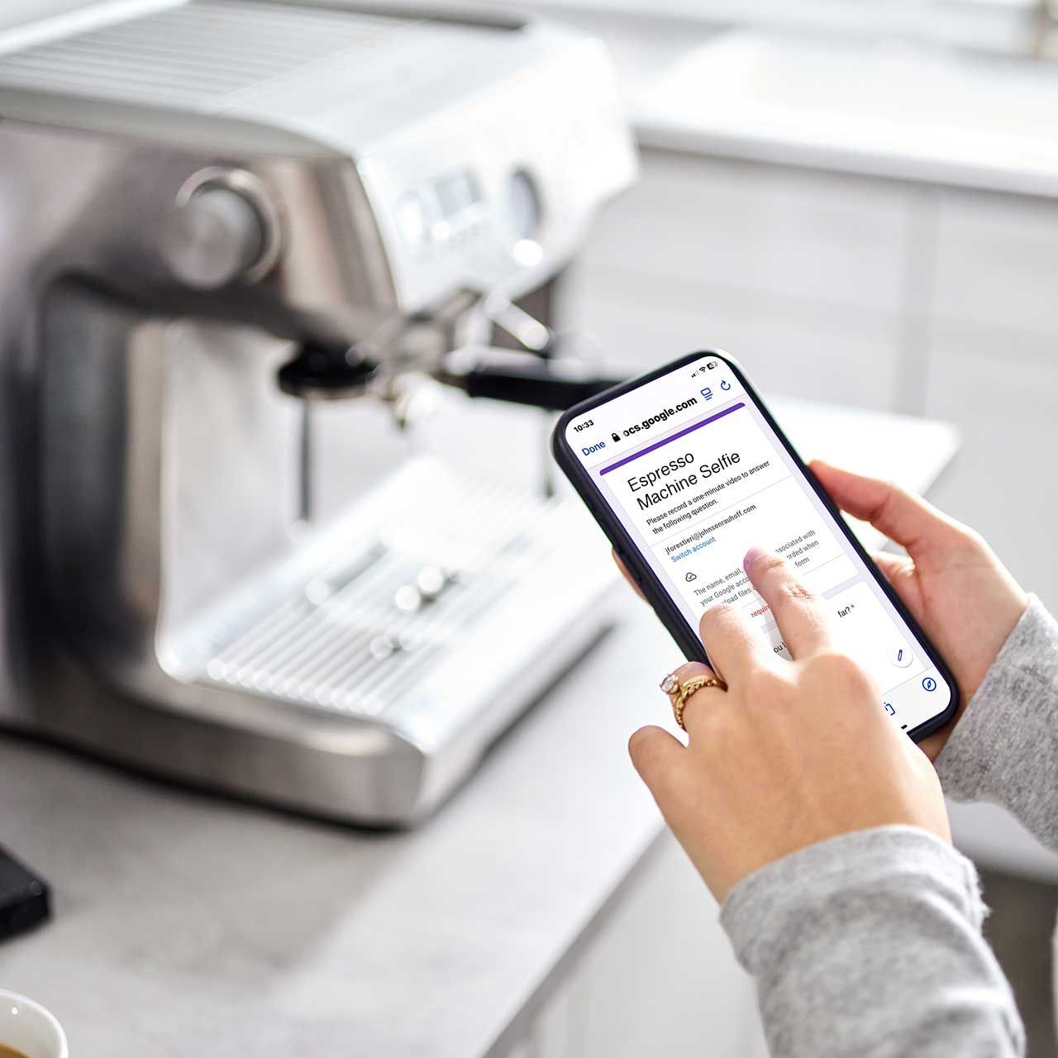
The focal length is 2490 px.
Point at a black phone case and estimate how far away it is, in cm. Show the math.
Position in the image: (656, 584)
Endpoints: (561, 419), (958, 702)
Size in the image = √((958 − 561)² + (702 − 419)²) = 488 px
Real size ≈ 15.0 cm
Distance = focal length × real size / size in the image = 2490 × 15.0 / 488 = 76.5 cm
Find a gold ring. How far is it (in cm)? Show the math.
Position in the image: (687, 691)
Endpoints: (671, 699), (717, 676)
Size in the image = √((717 − 671)² + (699 − 676)²) = 51 px
Real size ≈ 1.5 cm
Distance = focal length × real size / size in the image = 2490 × 1.5 / 51 = 73.2 cm
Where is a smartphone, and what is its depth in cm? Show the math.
Position in the image: (733, 502)
Endpoints: (593, 397), (952, 711)
Size in the image = √((952 − 593)² + (711 − 397)²) = 477 px
Real size ≈ 15.0 cm
Distance = focal length × real size / size in the image = 2490 × 15.0 / 477 = 78.3 cm
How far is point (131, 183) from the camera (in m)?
0.833
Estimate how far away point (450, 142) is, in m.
0.844
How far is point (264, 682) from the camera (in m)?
0.891
